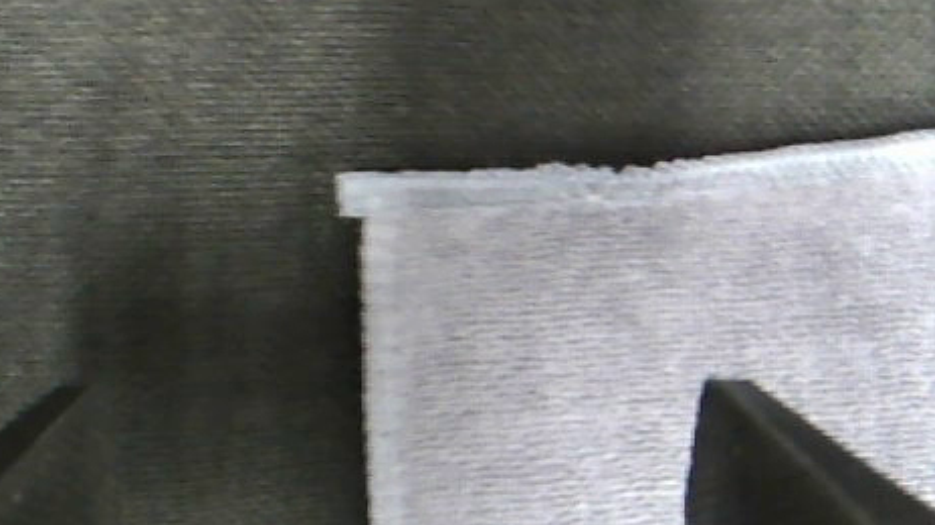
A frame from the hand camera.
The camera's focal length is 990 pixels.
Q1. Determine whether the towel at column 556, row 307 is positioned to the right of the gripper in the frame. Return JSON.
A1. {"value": true}

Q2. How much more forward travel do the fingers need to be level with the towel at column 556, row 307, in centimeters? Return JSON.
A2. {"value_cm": 3.8}

